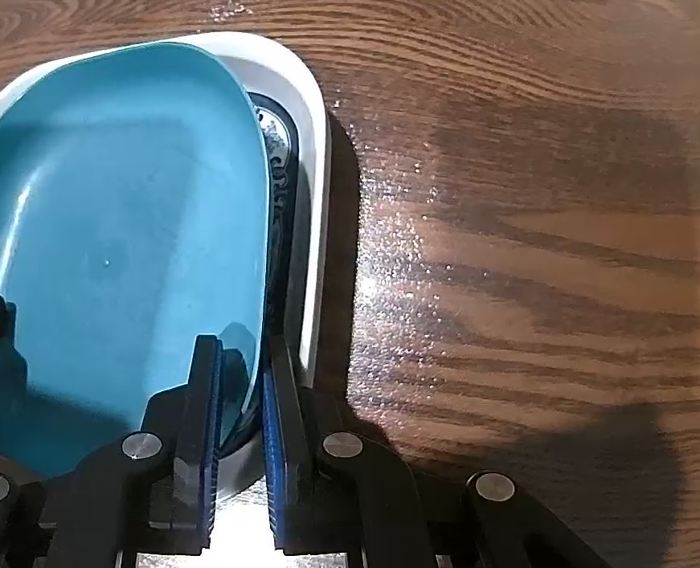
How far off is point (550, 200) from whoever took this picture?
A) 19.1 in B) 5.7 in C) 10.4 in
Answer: B
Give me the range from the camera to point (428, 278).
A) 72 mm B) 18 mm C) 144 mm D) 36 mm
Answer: C
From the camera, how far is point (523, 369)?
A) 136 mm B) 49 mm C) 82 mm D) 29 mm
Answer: A
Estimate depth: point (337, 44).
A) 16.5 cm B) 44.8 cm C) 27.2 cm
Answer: A
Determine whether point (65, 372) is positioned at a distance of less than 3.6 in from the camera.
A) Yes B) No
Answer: B
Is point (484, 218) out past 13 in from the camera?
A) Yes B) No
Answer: B
